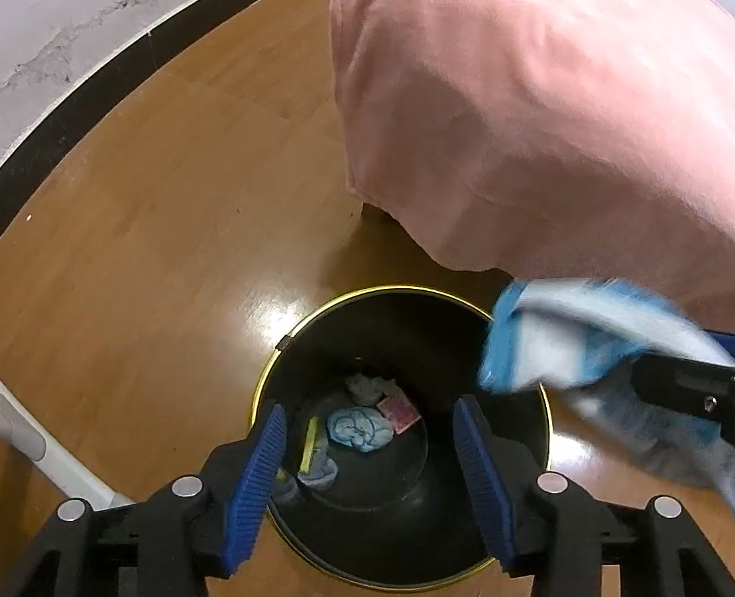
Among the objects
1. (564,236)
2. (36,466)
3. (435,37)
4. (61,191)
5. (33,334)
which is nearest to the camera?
(435,37)

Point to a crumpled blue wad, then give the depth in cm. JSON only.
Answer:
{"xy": [360, 431], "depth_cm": 50.2}

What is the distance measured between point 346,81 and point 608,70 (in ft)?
0.764

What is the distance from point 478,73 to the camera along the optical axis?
265mm

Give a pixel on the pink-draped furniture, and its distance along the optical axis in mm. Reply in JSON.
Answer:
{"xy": [563, 108], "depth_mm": 244}

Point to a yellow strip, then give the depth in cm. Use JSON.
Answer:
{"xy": [309, 444], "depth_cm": 48.3}

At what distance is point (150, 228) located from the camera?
0.562 meters

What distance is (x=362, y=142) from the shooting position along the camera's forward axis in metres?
0.395

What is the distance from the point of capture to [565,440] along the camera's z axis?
0.556 meters

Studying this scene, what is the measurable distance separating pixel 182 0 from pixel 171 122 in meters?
0.311

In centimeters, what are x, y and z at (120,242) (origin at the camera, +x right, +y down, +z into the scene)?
(-38.1, -8.8, 54.4)

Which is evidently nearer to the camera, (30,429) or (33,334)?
(30,429)

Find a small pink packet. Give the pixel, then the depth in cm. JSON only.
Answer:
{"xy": [398, 411], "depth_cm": 51.8}

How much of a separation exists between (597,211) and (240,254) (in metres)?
0.468

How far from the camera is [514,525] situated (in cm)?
6.7

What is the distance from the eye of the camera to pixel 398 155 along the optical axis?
37.1 cm

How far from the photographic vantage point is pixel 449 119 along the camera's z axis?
30.1 centimetres

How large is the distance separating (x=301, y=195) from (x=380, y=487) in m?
0.447

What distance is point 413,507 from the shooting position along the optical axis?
466 millimetres

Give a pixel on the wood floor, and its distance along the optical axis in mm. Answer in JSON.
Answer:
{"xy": [132, 274], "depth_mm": 529}

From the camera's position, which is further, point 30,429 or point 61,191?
point 61,191

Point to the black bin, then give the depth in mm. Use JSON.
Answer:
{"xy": [460, 528], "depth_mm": 347}

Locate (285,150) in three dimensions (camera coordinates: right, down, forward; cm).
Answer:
(-13.9, -25.4, 65.7)
